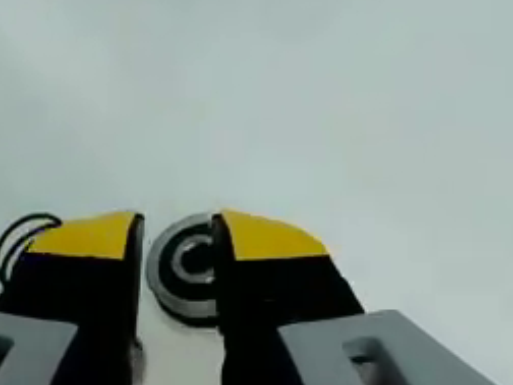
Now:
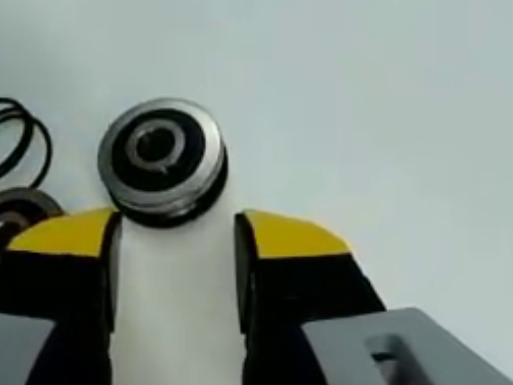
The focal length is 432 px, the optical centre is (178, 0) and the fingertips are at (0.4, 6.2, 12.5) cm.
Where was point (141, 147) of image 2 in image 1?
[185, 261]
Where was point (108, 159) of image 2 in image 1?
[155, 271]
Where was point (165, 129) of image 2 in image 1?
[205, 243]
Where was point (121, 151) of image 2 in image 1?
[166, 265]
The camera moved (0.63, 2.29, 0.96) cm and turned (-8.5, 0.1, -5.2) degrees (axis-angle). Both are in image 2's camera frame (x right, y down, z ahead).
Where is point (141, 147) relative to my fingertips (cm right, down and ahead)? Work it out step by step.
In image 1: (185, 261)
Lens distortion: too large to triangulate
Depth by eye ≈ 13.4 cm
Right of the camera ≈ -1.2 cm
Down from the camera ≈ 4.8 cm
From the fingertips = (right, down, depth) - fingertips = (-1.2, 4.8, 13.4) - (0.4, 6.2, 12.5) = (-1.6, -1.4, 0.9) cm
Is that point where the fingertips would close? maybe
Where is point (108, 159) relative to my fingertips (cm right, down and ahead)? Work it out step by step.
In image 1: (155, 271)
Lens distortion: too large to triangulate
Depth by eye ≈ 13.5 cm
Right of the camera ≈ -2.3 cm
Down from the camera ≈ 5.3 cm
From the fingertips = (right, down, depth) - fingertips = (-2.3, 5.3, 13.5) - (0.4, 6.2, 12.5) = (-2.7, -0.9, 1.0) cm
Is that point where the fingertips would close? maybe
